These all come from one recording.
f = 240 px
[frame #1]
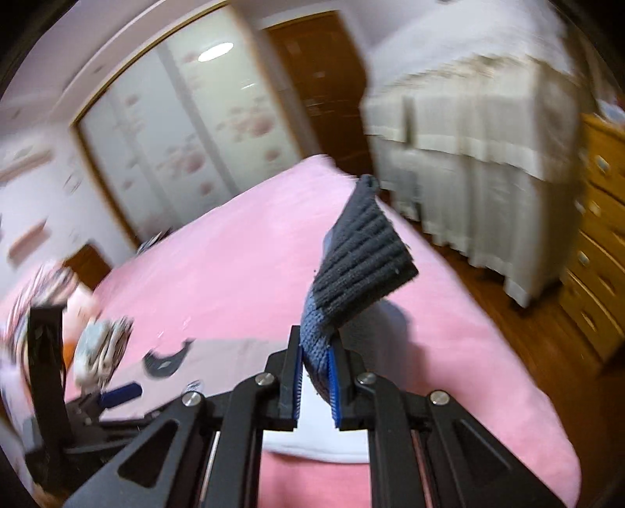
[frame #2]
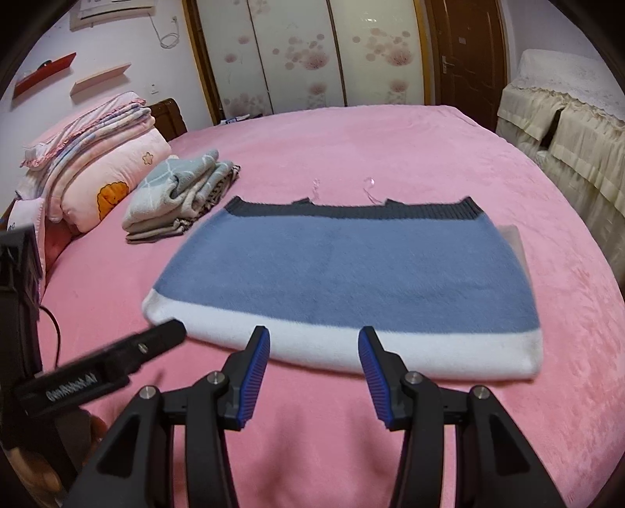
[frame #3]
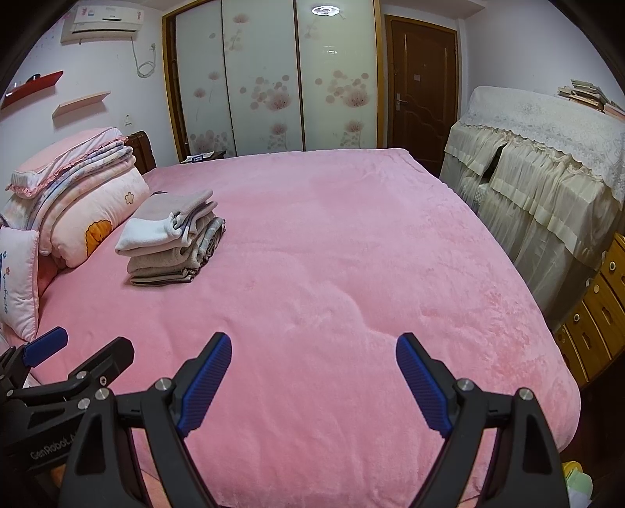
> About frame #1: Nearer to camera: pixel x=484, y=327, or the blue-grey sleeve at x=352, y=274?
The blue-grey sleeve at x=352, y=274.
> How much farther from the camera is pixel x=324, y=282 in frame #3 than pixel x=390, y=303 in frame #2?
27.7 centimeters.
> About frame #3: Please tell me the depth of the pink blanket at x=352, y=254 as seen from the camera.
55.3 centimeters.
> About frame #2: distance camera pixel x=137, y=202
41.5 centimeters.
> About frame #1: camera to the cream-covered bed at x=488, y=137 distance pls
50.7 centimeters.
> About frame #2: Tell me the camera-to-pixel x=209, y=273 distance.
28.2 centimeters.
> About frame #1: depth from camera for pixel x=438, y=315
26.9 centimeters.
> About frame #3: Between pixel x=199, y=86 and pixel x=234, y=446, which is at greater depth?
Pixel x=199, y=86.
